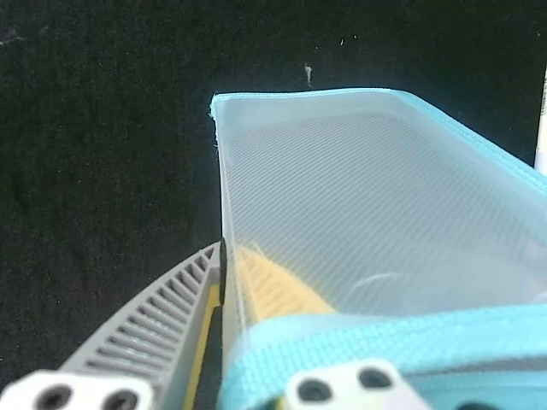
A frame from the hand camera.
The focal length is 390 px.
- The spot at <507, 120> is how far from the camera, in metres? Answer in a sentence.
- The spot at <507, 120> has a depth from the camera of 0.240 m.
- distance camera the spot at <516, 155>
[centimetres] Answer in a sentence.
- The spot at <516, 155> has a depth from the camera of 24.1 cm.
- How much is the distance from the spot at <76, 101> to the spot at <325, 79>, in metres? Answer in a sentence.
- The 3D distance between the spot at <76, 101> and the spot at <325, 79> comes to 0.152 m.
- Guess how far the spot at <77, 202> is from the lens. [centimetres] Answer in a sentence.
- From the viewpoint of this photo, the spot at <77, 202> is 23.9 cm away.
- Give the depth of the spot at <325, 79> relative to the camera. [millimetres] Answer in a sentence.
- The range from the camera to the spot at <325, 79> is 239 mm.
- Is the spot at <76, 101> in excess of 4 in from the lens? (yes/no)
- Yes.
